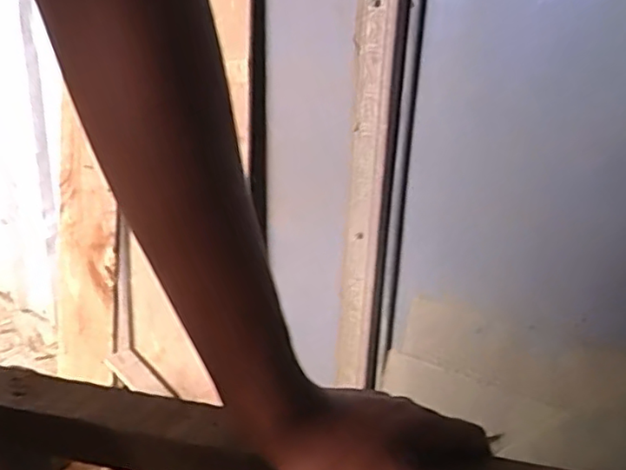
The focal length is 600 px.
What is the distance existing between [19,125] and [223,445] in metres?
1.769

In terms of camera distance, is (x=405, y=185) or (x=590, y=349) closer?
(x=590, y=349)

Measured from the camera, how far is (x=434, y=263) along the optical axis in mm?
980

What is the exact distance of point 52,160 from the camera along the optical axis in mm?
1734

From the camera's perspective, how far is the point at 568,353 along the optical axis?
0.850 meters

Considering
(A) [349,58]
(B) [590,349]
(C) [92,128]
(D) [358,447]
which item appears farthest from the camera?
(A) [349,58]

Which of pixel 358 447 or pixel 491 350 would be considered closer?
pixel 358 447

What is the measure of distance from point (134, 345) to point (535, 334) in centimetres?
89.6

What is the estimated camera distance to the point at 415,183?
0.968 meters

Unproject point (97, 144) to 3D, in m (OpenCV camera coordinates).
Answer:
(-0.107, -0.043, 0.310)

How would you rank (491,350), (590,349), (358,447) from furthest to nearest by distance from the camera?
(491,350), (590,349), (358,447)

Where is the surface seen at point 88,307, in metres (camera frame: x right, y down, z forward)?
(-0.525, 0.175, 1.405)

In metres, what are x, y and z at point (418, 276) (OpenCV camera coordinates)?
(0.176, 0.073, 0.988)

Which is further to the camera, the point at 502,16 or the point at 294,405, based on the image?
the point at 502,16

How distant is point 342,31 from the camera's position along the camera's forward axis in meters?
1.036

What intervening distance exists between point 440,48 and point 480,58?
6.0 cm

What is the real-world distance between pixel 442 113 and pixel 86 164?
83.1 cm

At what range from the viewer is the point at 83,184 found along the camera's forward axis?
4.567ft

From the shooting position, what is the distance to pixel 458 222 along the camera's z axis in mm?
964

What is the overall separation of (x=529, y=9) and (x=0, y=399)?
0.784 meters

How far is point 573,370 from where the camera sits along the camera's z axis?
2.787ft

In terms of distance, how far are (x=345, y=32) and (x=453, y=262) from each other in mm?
416

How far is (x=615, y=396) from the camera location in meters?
0.818
